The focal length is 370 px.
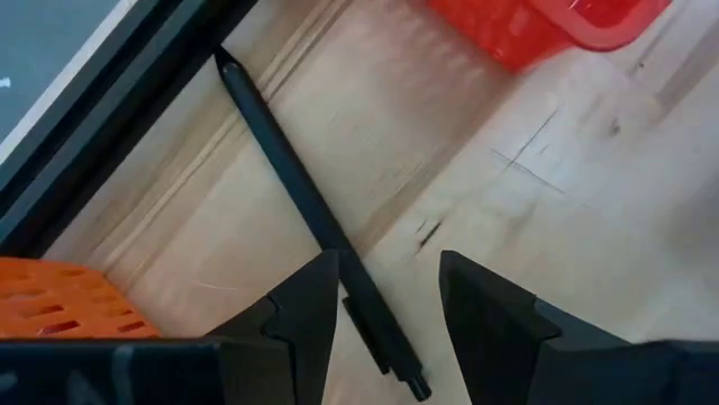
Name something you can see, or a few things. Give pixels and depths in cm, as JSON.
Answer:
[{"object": "black pen", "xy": [303, 197], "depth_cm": 13.1}]

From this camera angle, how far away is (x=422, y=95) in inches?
5.16

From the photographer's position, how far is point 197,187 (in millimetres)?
138

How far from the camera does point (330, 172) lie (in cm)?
13.4

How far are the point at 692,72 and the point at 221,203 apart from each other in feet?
0.562

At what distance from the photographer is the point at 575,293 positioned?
125 millimetres

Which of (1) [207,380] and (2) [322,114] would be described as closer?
(1) [207,380]

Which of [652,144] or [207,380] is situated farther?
[652,144]

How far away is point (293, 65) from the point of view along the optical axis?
0.446 feet

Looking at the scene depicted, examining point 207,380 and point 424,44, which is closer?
point 207,380

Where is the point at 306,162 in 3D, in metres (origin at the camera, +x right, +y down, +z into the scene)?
(-0.021, -0.016, 0.135)

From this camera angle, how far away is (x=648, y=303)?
123 millimetres

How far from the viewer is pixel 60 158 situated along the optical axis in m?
0.124

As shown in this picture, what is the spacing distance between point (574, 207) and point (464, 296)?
0.068 metres

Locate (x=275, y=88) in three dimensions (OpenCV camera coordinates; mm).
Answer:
(-32, -44, 136)

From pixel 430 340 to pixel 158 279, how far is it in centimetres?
10.5

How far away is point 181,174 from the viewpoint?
13.9 cm

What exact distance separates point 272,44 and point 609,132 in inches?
4.92
